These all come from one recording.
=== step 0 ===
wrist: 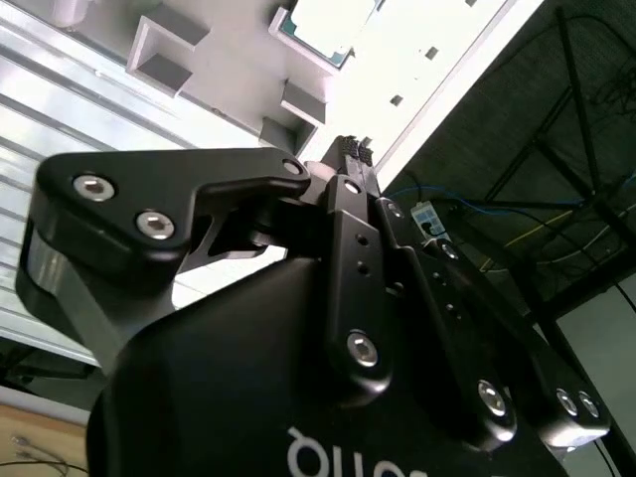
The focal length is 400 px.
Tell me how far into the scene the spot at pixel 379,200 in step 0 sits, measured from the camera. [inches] 5.4 inches
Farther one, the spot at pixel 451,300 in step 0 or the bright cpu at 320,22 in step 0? the bright cpu at 320,22 in step 0
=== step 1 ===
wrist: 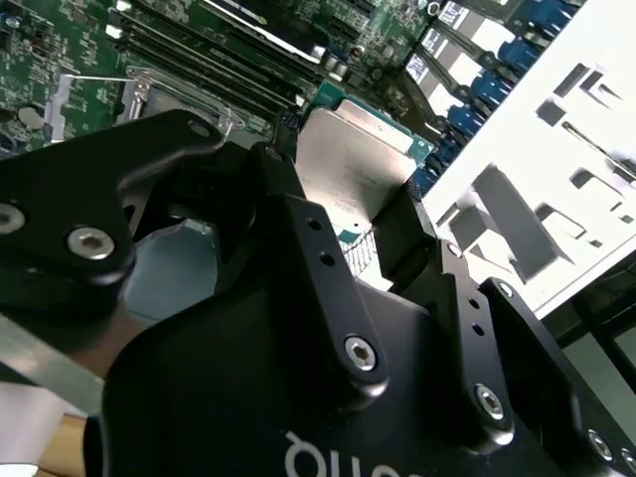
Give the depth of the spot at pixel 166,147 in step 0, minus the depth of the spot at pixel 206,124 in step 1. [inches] 8.5 inches
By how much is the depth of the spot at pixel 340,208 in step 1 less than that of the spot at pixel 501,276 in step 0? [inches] 52.1 inches
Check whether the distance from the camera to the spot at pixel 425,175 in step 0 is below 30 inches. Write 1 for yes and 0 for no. 0
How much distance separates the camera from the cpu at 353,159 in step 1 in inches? 5.7 inches
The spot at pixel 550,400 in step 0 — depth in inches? 3.6 inches
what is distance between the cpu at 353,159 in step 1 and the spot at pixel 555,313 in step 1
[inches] 74.8 inches
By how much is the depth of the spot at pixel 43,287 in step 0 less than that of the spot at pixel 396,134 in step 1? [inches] 2.3 inches
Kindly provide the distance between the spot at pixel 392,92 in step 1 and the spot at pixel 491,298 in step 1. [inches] 8.4 inches
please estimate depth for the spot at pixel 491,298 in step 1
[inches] 4.8 inches
